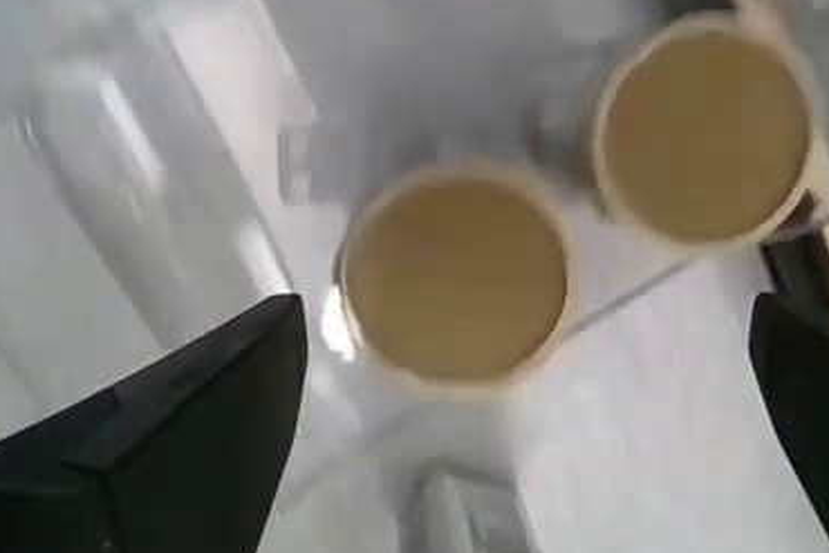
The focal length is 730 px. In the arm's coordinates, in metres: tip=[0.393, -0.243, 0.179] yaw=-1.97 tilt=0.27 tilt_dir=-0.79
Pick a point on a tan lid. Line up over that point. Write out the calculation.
Tan lid: pixel (458, 256)
Going straight down, the gripper lands at: (480, 246)
Offset right in the image: about -0.006 m
Offset up in the image: about -0.002 m
Image right, in the arm's axes = (cos(yaw), sin(yaw)) = (cos(-1.97), sin(-1.97)) = (-0.389, -0.921)
Image up, in the arm's axes = (-sin(yaw), cos(yaw)) = (0.921, -0.389)
Move = offset right * image right + offset up * image up = -0.006 * (-0.389, -0.921) + (-0.002) * (0.921, -0.389) = (0.000, 0.006) m
New position = tip + move = (0.393, -0.243) + (0.000, 0.006) = (0.393, -0.237) m
Distance to move = sqrt(0.000^2 + 0.006^2) = 0.006 m
Lined up before the move (within 0.02 m)? 0.006 < 0.02, so yes
